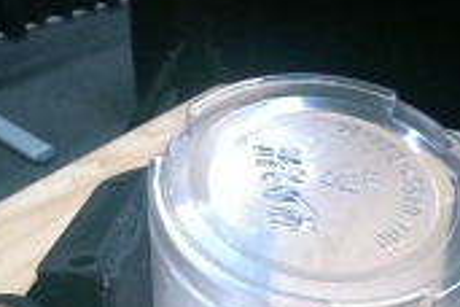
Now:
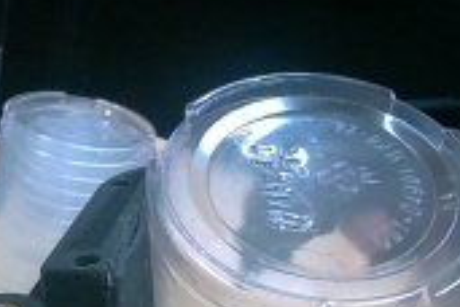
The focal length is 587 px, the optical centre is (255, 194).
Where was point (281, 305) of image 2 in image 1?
moved
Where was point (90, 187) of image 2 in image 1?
out of view
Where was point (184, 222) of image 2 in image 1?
moved
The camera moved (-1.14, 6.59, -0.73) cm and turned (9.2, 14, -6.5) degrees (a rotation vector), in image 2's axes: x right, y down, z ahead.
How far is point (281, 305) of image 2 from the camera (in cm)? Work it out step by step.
Same point in image 1: it moved, so can't triangulate
Depth by eye ≈ 7.1 cm
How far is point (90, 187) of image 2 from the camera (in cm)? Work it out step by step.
Same point in image 1: out of view, so can't triangulate
Depth by eye ≈ 18.4 cm
